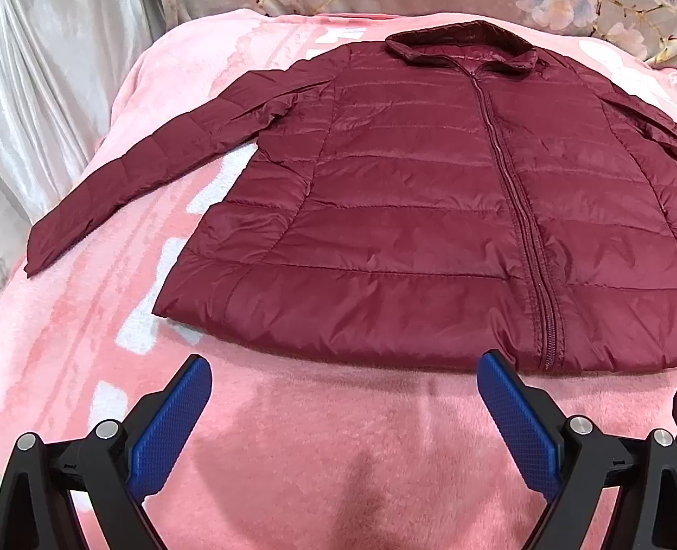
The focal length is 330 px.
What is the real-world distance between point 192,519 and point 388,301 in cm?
18.5

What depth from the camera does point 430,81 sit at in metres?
0.382

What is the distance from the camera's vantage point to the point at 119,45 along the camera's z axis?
0.463 m

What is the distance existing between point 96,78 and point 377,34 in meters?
0.562

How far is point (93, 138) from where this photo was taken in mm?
478

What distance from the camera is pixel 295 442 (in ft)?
0.589

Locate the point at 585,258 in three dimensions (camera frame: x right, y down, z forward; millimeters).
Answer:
(166, -10, 183)

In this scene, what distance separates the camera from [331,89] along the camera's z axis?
1.300 ft

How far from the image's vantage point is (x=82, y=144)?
0.456 metres

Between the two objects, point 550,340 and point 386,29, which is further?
point 386,29

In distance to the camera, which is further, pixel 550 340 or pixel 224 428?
pixel 224 428

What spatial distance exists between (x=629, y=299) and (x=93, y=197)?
574 millimetres

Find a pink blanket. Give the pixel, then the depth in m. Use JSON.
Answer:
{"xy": [324, 470], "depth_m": 0.168}

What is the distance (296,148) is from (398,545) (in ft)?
1.108

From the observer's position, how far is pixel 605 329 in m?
0.150

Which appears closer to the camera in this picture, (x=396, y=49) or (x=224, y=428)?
(x=224, y=428)

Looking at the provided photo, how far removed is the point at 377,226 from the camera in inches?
9.13

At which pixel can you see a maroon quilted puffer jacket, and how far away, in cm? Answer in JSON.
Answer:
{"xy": [443, 226], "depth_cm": 22.0}

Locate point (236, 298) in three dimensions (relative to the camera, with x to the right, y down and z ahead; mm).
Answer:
(-63, 15, 202)
